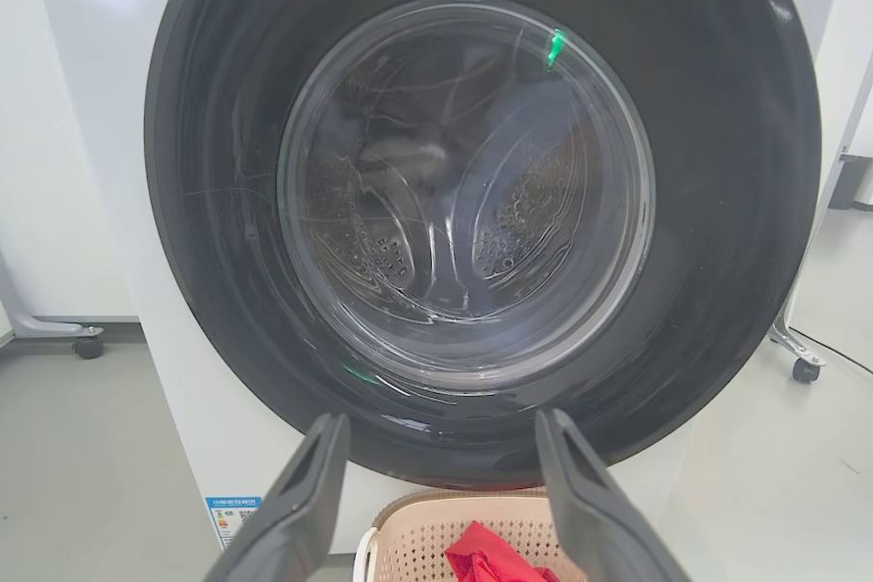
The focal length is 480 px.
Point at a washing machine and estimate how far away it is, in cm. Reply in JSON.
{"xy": [459, 199], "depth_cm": 44.2}
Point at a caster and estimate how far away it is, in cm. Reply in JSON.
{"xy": [802, 370], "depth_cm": 104.9}
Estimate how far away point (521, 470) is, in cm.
44.2
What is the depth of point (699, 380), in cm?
36.7
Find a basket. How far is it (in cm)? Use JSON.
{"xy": [402, 571], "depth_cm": 54.0}
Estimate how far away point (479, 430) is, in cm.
45.7
